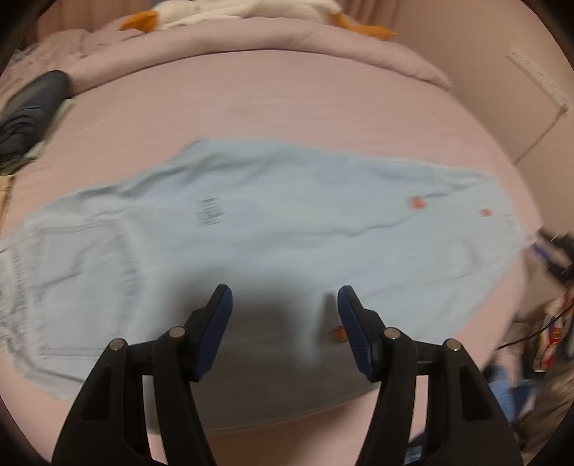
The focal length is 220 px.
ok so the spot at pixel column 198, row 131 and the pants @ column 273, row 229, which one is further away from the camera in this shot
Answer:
The spot at pixel column 198, row 131, by depth.
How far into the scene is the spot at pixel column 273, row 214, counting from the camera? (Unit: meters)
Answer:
I'd say 0.154 m.
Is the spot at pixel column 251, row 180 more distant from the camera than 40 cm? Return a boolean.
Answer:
false
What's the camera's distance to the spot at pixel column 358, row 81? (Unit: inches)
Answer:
Its depth is about 13.6 in.
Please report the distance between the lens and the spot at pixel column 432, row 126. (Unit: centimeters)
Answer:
Somewhere near 32.8 cm.
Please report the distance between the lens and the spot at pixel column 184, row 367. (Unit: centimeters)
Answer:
Roughly 6.0 cm from the viewpoint.
